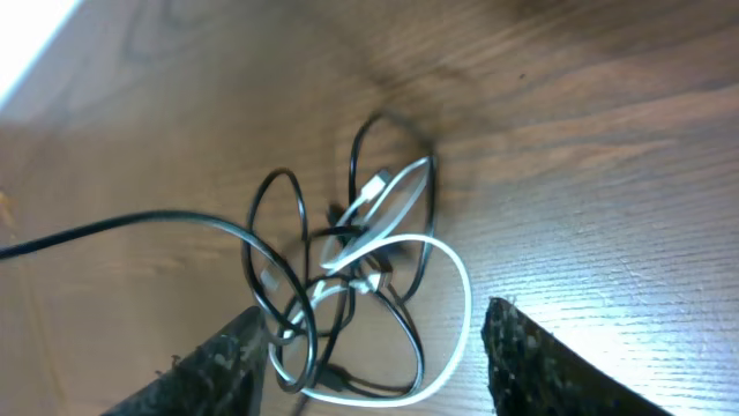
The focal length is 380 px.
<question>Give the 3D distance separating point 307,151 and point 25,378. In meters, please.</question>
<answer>0.815</answer>
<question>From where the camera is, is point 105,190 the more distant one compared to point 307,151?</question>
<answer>yes</answer>
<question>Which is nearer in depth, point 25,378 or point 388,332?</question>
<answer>point 388,332</answer>
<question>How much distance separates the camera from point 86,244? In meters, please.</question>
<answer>0.551</answer>
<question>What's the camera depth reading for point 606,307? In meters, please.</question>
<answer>0.214</answer>
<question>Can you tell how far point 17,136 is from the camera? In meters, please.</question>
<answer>0.622</answer>
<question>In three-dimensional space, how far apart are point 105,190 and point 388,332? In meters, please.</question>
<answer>0.434</answer>
